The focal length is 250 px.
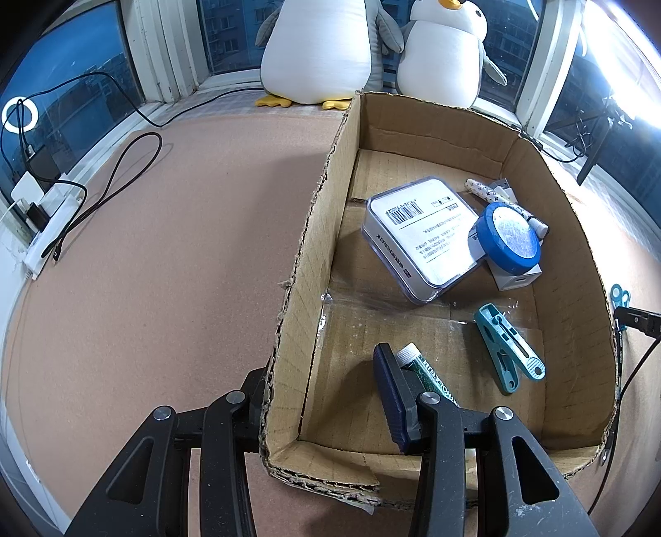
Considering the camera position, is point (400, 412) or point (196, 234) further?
point (196, 234)

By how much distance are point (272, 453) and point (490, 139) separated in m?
0.277

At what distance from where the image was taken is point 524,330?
0.137 m

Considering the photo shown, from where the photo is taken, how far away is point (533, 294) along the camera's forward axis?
0.150 m

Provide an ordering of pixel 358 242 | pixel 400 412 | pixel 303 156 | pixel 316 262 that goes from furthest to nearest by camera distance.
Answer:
pixel 303 156, pixel 358 242, pixel 316 262, pixel 400 412

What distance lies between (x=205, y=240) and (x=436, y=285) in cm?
17.2

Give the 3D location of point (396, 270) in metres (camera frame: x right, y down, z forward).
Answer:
(0.037, -0.001, 0.146)

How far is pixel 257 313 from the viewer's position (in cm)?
15.1

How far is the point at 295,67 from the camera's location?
0.214m

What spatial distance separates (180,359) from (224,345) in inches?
1.37

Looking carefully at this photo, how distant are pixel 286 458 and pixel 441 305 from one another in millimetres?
121

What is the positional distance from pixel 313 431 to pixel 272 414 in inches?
2.14

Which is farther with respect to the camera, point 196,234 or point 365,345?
point 196,234

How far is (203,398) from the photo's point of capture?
4.86 inches

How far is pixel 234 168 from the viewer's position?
234 millimetres

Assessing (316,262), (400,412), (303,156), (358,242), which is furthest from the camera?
(303,156)

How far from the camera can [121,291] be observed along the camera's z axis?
0.163m

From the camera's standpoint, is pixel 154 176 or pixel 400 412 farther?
pixel 154 176

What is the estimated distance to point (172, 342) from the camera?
0.142 metres

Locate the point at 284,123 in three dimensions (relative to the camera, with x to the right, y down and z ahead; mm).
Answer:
(-64, -190, 277)

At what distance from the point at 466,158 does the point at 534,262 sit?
14.0 cm

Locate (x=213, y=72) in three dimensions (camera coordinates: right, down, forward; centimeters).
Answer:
(-32.3, -53.3, 45.0)

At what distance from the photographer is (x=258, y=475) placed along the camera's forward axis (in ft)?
0.335
